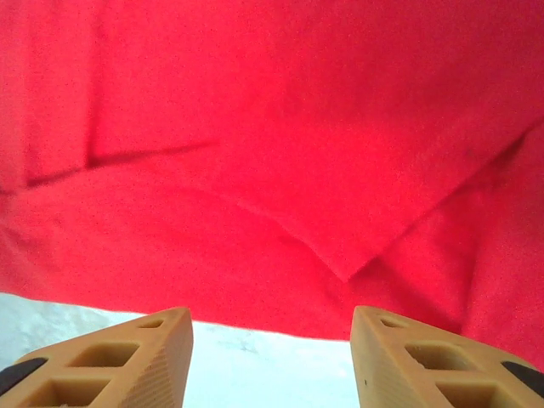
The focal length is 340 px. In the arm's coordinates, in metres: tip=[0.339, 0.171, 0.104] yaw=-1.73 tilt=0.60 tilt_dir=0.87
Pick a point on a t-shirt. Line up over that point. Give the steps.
T-shirt: pixel (272, 153)
Where the gripper would land: (362, 243)
Error right in the picture ≈ -0.052 m
Error up in the picture ≈ 0.044 m
Picture right, in the arm's axes = (cos(yaw), sin(yaw)) = (cos(-1.73), sin(-1.73)) = (-0.159, -0.987)
Picture up, in the arm's axes = (-sin(yaw), cos(yaw)) = (0.987, -0.159)
Move = error right * picture right + error up * picture up = -0.052 * (-0.159, -0.987) + 0.044 * (0.987, -0.159) = (0.052, 0.044) m
Target = tip + move = (0.339, 0.171) + (0.052, 0.044) = (0.391, 0.215) m
Distance to move = sqrt(0.052^2 + 0.044^2) = 0.068 m
Lined up before the move (within 0.02 m)? 0.068 >= 0.02, so no
